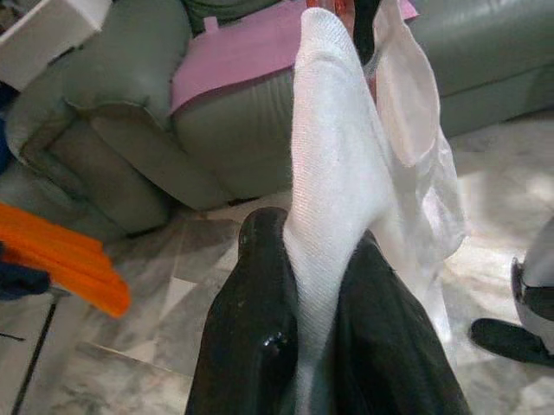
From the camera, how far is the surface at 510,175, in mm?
Roughly 864 mm.
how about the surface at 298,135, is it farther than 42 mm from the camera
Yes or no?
Yes.
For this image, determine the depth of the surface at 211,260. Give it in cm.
Roughly 102.3 cm.
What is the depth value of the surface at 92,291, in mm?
Roughly 721 mm.
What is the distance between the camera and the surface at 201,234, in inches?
Roughly 43.0 in.
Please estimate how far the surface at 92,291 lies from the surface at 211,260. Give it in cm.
Roughly 35.7 cm.
